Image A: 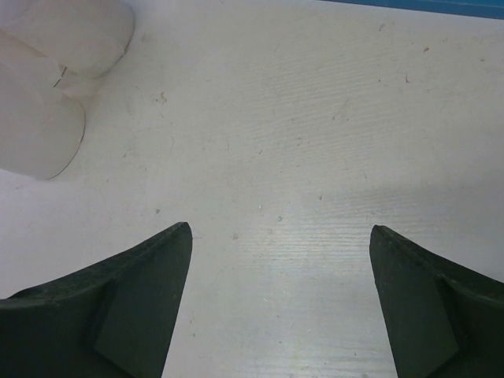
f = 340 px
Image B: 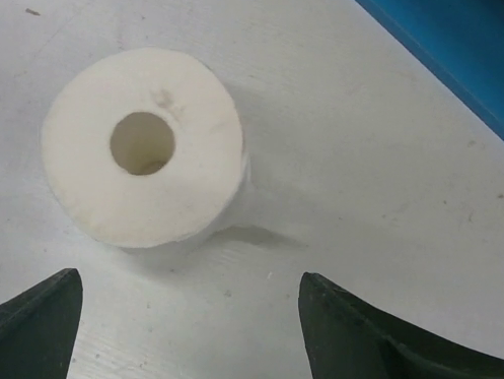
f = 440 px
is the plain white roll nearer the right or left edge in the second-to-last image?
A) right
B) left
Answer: B)
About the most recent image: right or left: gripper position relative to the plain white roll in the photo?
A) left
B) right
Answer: B)
